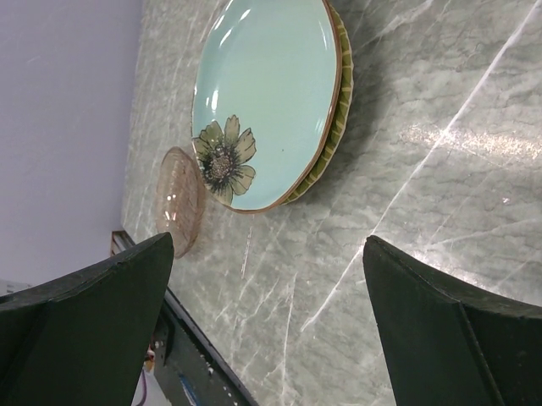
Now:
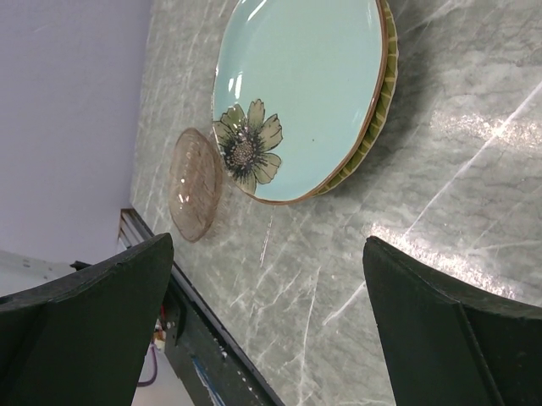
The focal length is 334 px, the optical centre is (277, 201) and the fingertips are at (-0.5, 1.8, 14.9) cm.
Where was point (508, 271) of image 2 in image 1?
[462, 263]
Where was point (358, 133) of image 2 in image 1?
[320, 139]
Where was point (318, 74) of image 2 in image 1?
[285, 88]
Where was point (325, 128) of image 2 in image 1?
[293, 138]
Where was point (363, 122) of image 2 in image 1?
[323, 130]
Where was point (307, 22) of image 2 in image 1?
[273, 42]
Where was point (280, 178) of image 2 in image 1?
[254, 188]
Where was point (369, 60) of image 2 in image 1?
[326, 74]
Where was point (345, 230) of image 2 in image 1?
[317, 235]
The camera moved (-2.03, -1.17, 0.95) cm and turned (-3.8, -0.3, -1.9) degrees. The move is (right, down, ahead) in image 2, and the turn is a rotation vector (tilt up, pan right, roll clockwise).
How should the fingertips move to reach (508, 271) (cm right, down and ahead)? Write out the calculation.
In image 1: (462, 263)
Lens distortion: small
Corrected for the turn = (462, 263) rotated by (3.8, 0.3, 1.9) degrees = (461, 247)
Disparity in x = 461 - 508 = -47 px
Pixels from centre = 461 - 277 = 184 px
Depth = (focal length · move right - pixels from centre · move ahead) / disparity = (334 · (-2.03) - 184 · 0.95) / (-47) = (-678.02 - 174.8) / (-47) = -852.82 / (-47) = 18.1 cm
Right of the camera ≈ 12.7 cm
Down from the camera ≈ 3.8 cm
From the fingertips = (right, down, depth) - fingertips = (12.7, 3.8, 18.1) - (-0.5, 1.8, 14.9) = (13.2, 2.0, 3.2) cm
Between the fingers? no
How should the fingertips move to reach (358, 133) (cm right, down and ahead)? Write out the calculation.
In image 1: (320, 139)
Lens distortion: small
Corrected for the turn = (320, 139) rotated by (3.8, 0.3, 1.9) degrees = (325, 117)
Disparity in x = 325 - 358 = -33 px
Pixels from centre = 325 - 277 = 48 px
Depth = (focal length · move right - pixels from centre · move ahead) / disparity = (334 · (-2.03) - 48 · 0.95) / (-33) = (-678.02 - 45.6) / (-33) = -723.62 / (-33) = 21.9 cm
Right of the camera = (x - centre x) · depth / focal length = (358 - 277) · 21.9 / 334 = 5.3 cm
Down from the camera = (y - centre y) · depth / focal length = (133 - 201) · 21.9 / 334 = -4.5 cm
From the fingertips = (right, down, depth) - fingertips = (5.3, -4.5, 21.9) - (-0.5, 1.8, 14.9) = (5.8, -6.3, 7.0) cm
Between the fingers? no
